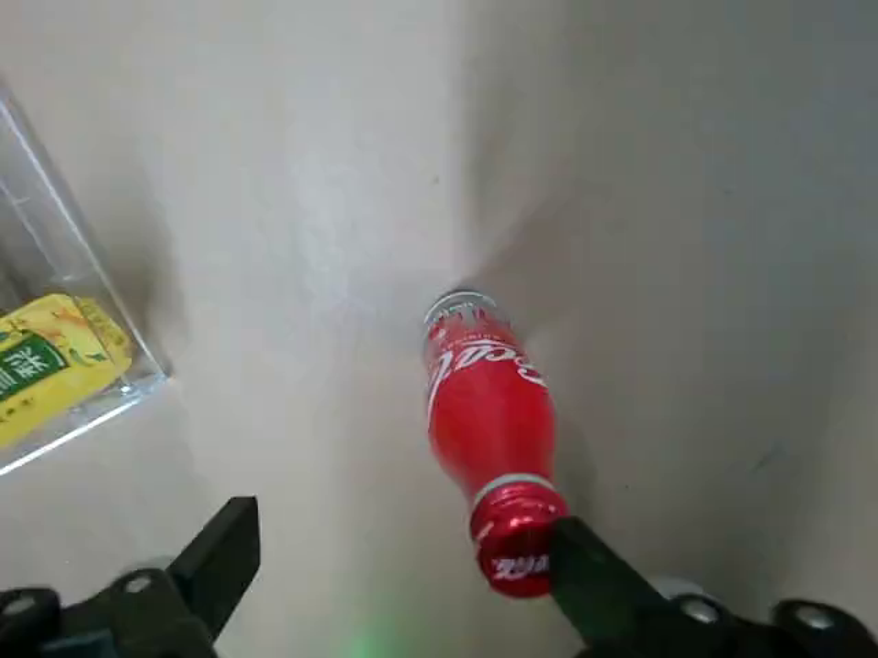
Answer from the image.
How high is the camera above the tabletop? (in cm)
29.6cm
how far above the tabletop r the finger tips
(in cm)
17.1cm
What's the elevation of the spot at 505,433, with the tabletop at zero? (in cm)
13.5cm
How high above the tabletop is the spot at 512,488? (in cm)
16.5cm
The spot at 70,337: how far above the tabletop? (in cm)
3.8cm
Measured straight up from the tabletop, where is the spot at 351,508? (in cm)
0.0cm
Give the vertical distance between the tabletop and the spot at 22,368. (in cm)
7.3cm
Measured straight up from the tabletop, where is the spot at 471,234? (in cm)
0.0cm
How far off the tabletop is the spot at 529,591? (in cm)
18.1cm
